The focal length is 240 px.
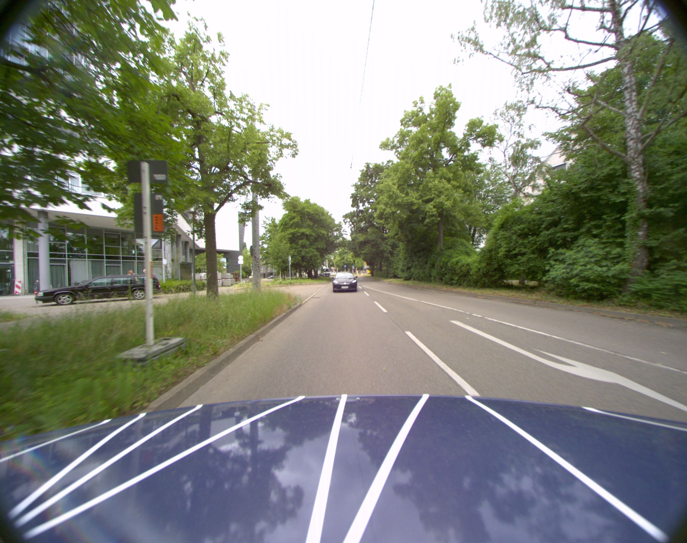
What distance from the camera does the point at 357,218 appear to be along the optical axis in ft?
107

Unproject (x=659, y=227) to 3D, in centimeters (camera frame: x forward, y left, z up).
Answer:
(709, -924, 137)

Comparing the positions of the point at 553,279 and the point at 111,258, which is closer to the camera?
the point at 553,279

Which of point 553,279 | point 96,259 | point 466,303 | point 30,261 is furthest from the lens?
point 96,259

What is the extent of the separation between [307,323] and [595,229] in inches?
403

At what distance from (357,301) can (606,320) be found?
937cm

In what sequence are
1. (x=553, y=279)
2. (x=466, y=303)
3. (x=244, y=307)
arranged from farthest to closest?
(x=466, y=303)
(x=553, y=279)
(x=244, y=307)

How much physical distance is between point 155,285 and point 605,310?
20.5m

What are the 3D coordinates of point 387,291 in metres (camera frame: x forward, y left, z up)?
(18.72, -3.28, -1.32)

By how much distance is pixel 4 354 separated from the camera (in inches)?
151

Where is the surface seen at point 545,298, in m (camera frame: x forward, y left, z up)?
(9.92, -8.26, -1.00)

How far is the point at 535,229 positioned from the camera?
10.5 metres

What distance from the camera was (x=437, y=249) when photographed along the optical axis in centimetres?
1834

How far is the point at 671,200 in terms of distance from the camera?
6.77 metres

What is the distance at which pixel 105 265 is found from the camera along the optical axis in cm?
2406

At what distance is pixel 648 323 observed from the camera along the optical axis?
6.37 meters

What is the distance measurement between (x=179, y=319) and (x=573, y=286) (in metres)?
11.7

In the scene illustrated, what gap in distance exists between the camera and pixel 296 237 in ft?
108

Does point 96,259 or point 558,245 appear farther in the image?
point 96,259

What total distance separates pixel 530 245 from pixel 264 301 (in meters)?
11.8

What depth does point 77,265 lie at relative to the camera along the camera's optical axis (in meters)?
22.6

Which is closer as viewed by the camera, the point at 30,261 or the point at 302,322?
the point at 302,322

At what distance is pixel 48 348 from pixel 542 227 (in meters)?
15.4
